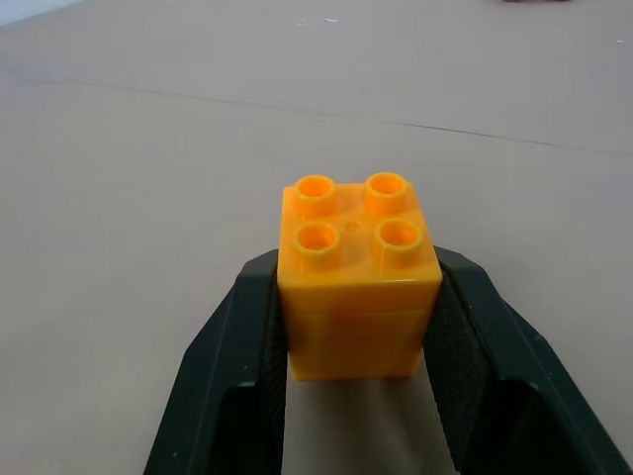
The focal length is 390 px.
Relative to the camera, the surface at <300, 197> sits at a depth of 84 millimeters.
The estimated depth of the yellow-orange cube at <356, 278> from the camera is 73 millimeters.
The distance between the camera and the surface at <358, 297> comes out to 74 millimeters.
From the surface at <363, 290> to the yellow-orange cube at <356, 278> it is 3 millimeters.
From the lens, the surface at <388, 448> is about 84 millimeters away.
